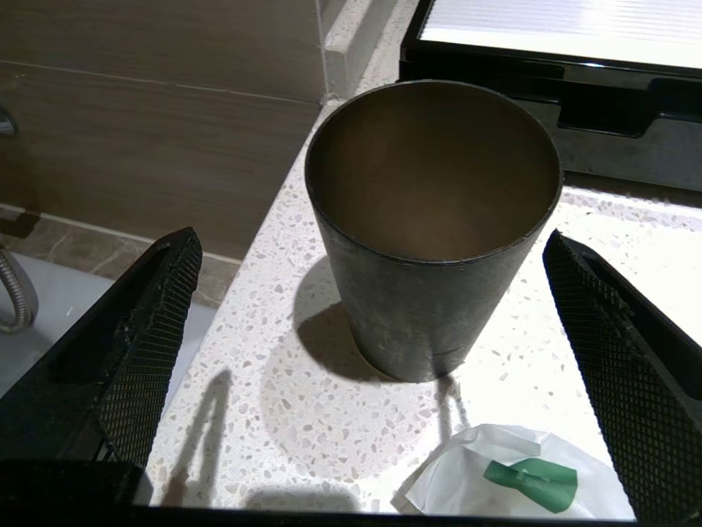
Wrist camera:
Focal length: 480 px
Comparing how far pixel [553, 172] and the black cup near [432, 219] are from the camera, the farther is the black cup near [432, 219].
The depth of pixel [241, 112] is 14.8 in.
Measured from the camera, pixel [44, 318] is 21.4 in away.
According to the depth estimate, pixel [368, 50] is 13.9 in from the camera.
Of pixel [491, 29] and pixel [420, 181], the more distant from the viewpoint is pixel [491, 29].
